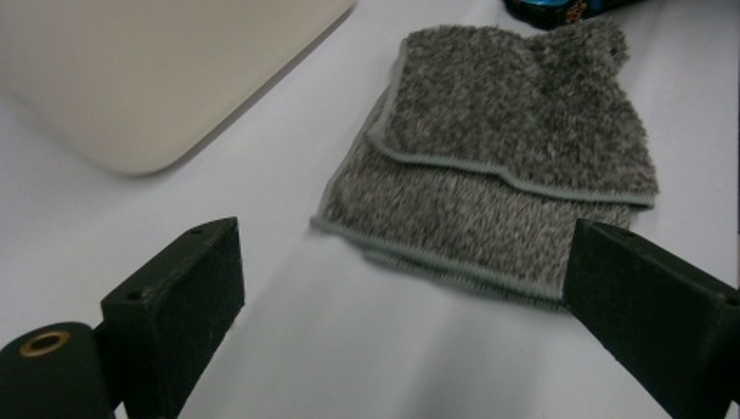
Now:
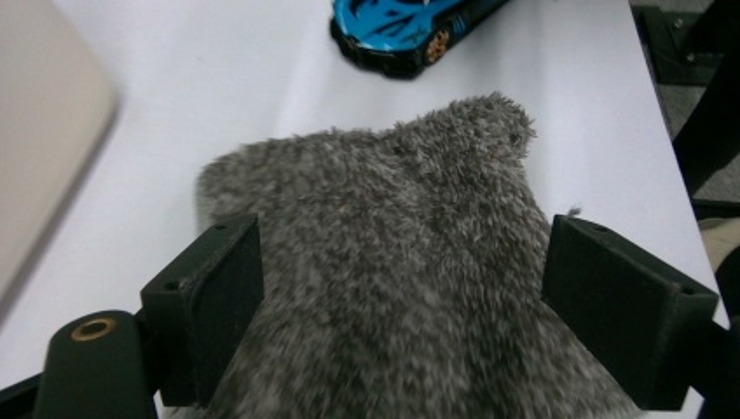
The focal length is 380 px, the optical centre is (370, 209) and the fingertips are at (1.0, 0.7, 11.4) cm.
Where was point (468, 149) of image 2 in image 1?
[580, 45]
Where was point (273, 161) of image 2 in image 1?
[454, 35]
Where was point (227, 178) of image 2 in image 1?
[423, 40]
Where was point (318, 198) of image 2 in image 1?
[475, 59]
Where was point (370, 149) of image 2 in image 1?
[517, 40]
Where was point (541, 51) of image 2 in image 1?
[656, 31]
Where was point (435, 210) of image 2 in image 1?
[546, 83]
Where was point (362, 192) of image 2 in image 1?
[503, 63]
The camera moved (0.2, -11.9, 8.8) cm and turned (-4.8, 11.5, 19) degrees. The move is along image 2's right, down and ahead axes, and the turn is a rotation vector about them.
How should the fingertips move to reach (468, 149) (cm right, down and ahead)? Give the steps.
Match in image 1: (580, 45)
Lens distortion: small
With the camera's turn undone = (580, 45) rotated by (4.8, -11.5, -19) degrees = (432, -27)
Disparity in y = -27 - 149 = -176 px
Pixels from centre = -27 - 209 = -236 px
Depth = (focal length * move down - pixels from centre * move ahead) / disparity = (380 * (-11.9) - (-236) * 8.8) / (-176) = (-4522 - (-2076.8)) / (-176) = -2445.2 / (-176) = 13.9 cm
Right of the camera = (x - centre x) * depth / focal length = (468 - 370) * 13.9 / 380 = 3.6 cm
Down from the camera = (y - centre y) * depth / focal length = (149 - 209) * 13.9 / 380 = -2.2 cm
Offset = (right, down, depth) - fingertips = (3.6, -2.2, 13.9) - (1.0, 0.7, 11.4) = (2.6, -2.9, 2.5) cm
Would the fingertips close on that exact spot? no
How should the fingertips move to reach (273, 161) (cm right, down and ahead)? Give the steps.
Match in image 1: (454, 35)
Lens distortion: small
With the camera's turn undone = (454, 35) rotated by (4.8, -11.5, -19) degrees = (311, -9)
Disparity in y = -9 - 161 = -170 px
Pixels from centre = -9 - 209 = -218 px
Depth = (focal length * move down - pixels from centre * move ahead) / disparity = (380 * (-11.9) - (-218) * 8.8) / (-170) = (-4522 - (-1918.4)) / (-170) = -2603.6 / (-170) = 15.3 cm
Right of the camera = (x - centre x) * depth / focal length = (273 - 370) * 15.3 / 380 = -3.9 cm
Down from the camera = (y - centre y) * depth / focal length = (161 - 209) * 15.3 / 380 = -1.9 cm
Offset = (right, down, depth) - fingertips = (-3.9, -1.9, 15.3) - (1.0, 0.7, 11.4) = (-4.9, -2.6, 3.9) cm
Would the fingertips close on that exact spot? no
